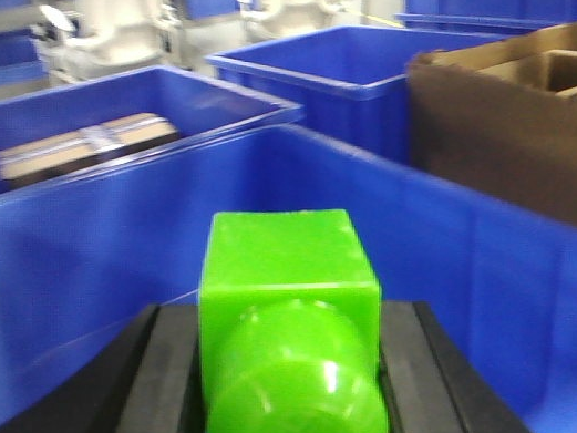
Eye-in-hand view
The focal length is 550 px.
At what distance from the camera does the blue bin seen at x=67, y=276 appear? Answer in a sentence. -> I'd say 50.7 cm.
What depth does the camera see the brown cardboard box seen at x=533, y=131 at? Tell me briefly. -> Maybe 50.9 cm.
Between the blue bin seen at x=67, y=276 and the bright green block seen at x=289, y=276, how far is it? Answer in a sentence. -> I'd say 46.3 cm.
